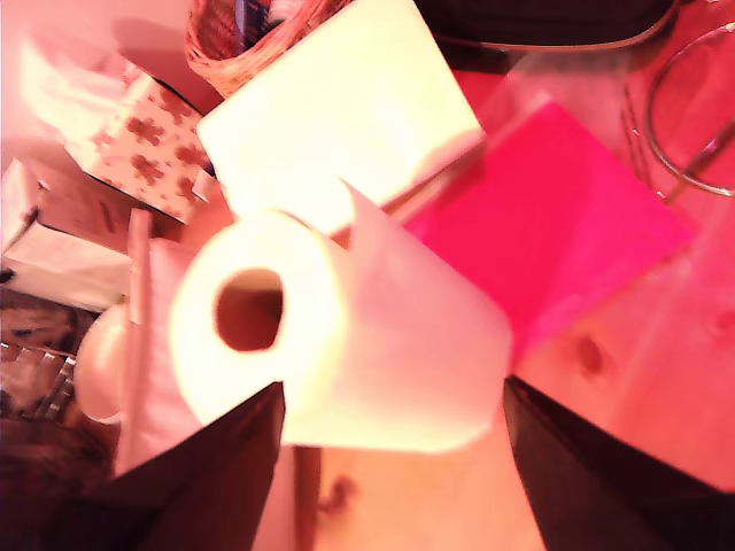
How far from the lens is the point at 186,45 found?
50.1 cm

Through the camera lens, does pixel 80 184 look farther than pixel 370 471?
Yes

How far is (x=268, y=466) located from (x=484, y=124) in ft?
1.29

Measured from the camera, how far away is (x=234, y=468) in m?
0.10

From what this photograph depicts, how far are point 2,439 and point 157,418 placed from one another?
0.24 meters

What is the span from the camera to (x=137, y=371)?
37.0cm

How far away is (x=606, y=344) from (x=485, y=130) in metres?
0.21

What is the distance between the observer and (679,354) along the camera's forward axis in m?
0.33

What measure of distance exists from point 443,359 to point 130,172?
1.343 feet

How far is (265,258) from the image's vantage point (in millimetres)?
237

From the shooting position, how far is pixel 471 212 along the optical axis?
0.42 meters

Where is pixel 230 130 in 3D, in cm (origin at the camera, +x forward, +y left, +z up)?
(46.4, 12.9, 13.5)

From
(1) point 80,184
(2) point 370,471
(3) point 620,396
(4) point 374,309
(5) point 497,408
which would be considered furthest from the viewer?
(1) point 80,184

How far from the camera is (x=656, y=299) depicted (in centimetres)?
34.7

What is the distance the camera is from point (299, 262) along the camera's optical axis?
226 mm

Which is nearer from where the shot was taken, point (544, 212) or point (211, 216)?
point (544, 212)

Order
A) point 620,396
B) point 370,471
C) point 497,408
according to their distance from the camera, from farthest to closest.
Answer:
point 370,471 → point 497,408 → point 620,396

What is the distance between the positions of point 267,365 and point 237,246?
6.1cm

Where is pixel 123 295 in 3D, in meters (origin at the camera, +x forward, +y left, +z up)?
(0.599, 0.289, -0.016)

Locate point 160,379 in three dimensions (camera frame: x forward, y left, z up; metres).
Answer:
(0.375, 0.155, -0.070)

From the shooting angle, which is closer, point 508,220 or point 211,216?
point 508,220

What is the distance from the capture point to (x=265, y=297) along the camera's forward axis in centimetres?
26.0

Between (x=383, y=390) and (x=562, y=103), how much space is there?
11.96 inches
